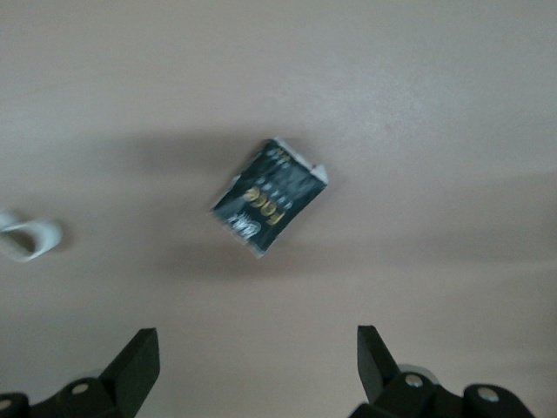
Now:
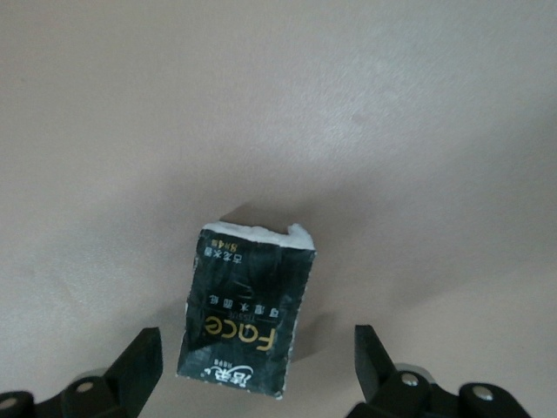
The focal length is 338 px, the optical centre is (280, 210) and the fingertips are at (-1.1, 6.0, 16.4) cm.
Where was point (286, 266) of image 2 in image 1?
[308, 185]
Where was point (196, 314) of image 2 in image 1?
[243, 184]
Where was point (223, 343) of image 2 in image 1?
[251, 207]
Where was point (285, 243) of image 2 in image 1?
[314, 172]
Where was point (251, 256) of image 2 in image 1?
[294, 168]
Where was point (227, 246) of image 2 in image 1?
[284, 156]
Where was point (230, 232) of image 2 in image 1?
[287, 149]
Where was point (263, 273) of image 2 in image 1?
[295, 181]
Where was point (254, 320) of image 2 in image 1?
[276, 203]
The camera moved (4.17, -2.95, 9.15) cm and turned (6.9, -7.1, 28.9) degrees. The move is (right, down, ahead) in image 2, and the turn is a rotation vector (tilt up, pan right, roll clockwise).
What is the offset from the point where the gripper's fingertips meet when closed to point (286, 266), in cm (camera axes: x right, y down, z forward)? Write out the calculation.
Match in image 1: (308, 185)
Lens distortion: small
With the camera's turn undone = (308, 185) rotated by (-6.9, 7.1, -28.9) degrees = (343, 203)
Parallax in y = 203 - 266 = -63 px
Pixels from centre = 203 - 210 = -7 px
Depth = (focal length * move down - pixels from centre * move ahead) / parallax = (338 * (-2.95) - (-7) * 9.15) / (-63) = (-997.1 - (-64.05)) / (-63) = -933.05 / (-63) = 14.8 cm
Right of the camera = (x - centre x) * depth / focal length = (286 - 280) * 14.8 / 338 = 0.3 cm
Down from the camera = (y - centre y) * depth / focal length = (266 - 210) * 14.8 / 338 = 2.5 cm
From the fingertips = (right, down, depth) - fingertips = (0.3, 2.5, 14.8) - (-1.1, 6.0, 16.4) = (1.4, -3.5, -1.6) cm
Is that point where the fingertips would close? no
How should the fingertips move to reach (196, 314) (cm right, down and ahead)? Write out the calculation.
Match in image 1: (243, 184)
Lens distortion: small
With the camera's turn undone = (243, 184) rotated by (-6.9, 7.1, -28.9) degrees = (285, 234)
Parallax in x = 285 - 196 = 89 px
Pixels from centre = 285 - 280 = 5 px
Depth = (focal length * move right - pixels from centre * move ahead) / parallax = (338 * 4.17 - 5 * 9.15) / 89 = (1409.46 - 45.75) / 89 = 1363.71 / 89 = 15.3 cm
Right of the camera = (x - centre x) * depth / focal length = (196 - 280) * 15.3 / 338 = -3.8 cm
Down from the camera = (y - centre y) * depth / focal length = (314 - 210) * 15.3 / 338 = 4.7 cm
From the fingertips = (right, down, depth) - fingertips = (-3.8, 4.7, 15.3) - (-1.1, 6.0, 16.4) = (-2.7, -1.3, -1.1) cm
Is that point where the fingertips would close? maybe
